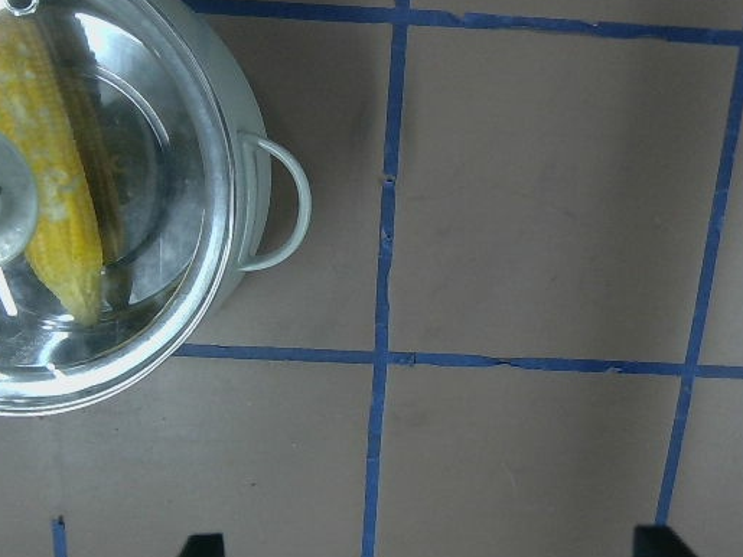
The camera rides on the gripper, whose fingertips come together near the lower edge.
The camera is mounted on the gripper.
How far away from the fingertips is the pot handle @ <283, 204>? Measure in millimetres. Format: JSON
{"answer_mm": 341}

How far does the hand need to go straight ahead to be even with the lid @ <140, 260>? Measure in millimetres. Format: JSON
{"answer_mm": 266}

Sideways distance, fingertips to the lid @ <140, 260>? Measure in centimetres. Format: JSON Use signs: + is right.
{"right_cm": -16.1}

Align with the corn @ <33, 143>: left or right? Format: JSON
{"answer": "left"}

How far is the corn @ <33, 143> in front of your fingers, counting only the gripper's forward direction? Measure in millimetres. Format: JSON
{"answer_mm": 218}

